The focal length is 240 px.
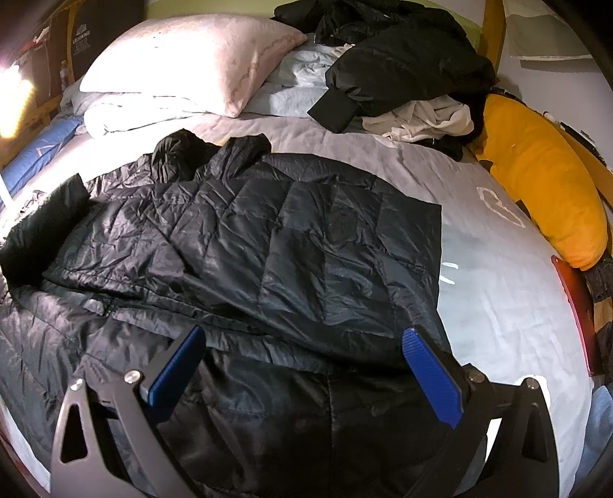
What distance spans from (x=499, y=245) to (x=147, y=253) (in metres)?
0.411

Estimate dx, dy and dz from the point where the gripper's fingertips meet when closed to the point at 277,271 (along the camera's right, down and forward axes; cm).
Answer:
(-2.0, -2.8, 3.2)

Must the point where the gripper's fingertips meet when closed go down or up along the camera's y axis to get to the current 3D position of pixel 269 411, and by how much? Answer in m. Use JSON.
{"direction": "down", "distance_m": 0.034}

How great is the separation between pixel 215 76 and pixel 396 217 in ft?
1.677

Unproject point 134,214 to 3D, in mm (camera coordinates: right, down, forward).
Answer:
(-180, -47, 198)

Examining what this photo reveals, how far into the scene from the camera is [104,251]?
0.560 feet

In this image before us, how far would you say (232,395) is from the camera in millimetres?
96

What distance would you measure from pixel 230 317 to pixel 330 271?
7.6 centimetres

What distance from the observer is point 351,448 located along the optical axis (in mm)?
77

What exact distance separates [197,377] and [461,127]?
69.7cm

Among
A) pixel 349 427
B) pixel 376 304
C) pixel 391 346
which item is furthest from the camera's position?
pixel 376 304

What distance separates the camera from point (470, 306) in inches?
7.01

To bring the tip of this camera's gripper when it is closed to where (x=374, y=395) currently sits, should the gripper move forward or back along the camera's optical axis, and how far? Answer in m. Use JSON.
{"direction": "back", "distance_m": 0.035}

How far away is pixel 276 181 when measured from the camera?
0.238 m

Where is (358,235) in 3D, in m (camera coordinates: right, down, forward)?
(0.044, -0.019, 0.190)

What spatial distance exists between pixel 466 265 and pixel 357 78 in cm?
41.0

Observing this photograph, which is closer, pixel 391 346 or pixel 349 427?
pixel 349 427

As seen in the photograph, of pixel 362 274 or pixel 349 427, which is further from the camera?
pixel 362 274

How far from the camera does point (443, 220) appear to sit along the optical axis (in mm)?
264

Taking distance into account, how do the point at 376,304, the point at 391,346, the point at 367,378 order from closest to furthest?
the point at 367,378
the point at 391,346
the point at 376,304

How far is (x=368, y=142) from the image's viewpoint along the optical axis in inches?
16.42

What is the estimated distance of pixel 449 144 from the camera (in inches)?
18.14

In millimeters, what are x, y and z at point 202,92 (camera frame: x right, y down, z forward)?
(-242, -394, 413)

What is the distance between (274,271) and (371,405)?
0.106 m

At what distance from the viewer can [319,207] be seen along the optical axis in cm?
21.1

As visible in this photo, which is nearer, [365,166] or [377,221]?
[377,221]

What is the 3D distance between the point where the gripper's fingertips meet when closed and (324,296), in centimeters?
2.9
